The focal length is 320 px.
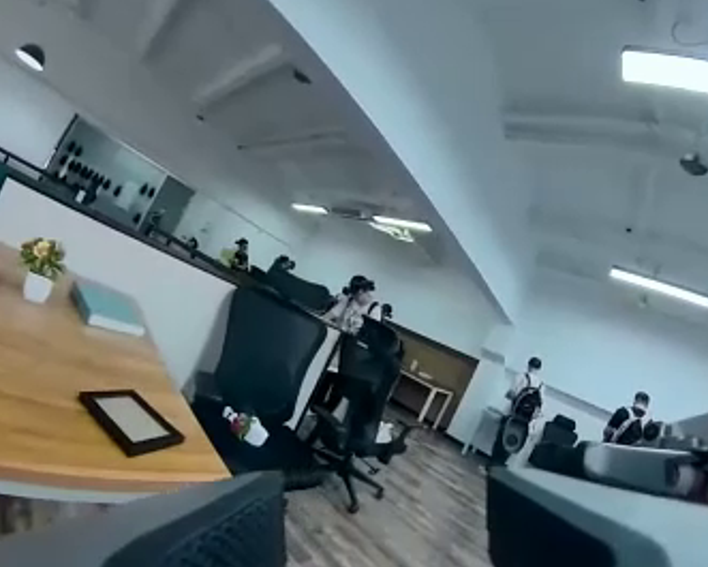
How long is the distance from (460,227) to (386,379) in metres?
1.626

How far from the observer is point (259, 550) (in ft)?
0.221

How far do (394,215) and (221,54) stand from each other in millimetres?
3378

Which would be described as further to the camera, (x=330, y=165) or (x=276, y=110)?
(x=330, y=165)

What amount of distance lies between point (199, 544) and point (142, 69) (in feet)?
21.758

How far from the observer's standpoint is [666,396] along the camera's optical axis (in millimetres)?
2836

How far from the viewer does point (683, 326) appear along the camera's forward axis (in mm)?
2976

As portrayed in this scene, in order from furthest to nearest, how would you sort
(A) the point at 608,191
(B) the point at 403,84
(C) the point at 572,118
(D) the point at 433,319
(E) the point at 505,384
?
(D) the point at 433,319 → (E) the point at 505,384 → (A) the point at 608,191 → (C) the point at 572,118 → (B) the point at 403,84

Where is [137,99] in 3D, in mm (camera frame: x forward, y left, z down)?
(4607, 3622, -3094)

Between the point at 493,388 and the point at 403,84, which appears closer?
the point at 403,84

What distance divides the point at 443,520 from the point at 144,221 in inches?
264.03

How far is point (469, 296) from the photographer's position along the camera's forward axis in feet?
15.864

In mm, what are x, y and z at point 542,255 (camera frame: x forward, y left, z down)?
(4251, -2728, -448)

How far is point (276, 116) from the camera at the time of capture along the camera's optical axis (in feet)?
15.033

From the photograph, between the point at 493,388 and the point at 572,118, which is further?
the point at 493,388

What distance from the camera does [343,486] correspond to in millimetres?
1953

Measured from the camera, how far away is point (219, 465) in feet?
1.531

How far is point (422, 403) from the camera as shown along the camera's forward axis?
15.394ft

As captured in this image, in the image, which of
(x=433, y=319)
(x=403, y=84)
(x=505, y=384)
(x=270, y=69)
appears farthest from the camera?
(x=433, y=319)

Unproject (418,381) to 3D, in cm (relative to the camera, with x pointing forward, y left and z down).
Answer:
(485.9, -100.1, 155.5)

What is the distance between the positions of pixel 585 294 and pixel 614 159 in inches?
88.98

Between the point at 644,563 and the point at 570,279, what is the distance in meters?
5.132

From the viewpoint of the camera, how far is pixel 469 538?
176.5cm
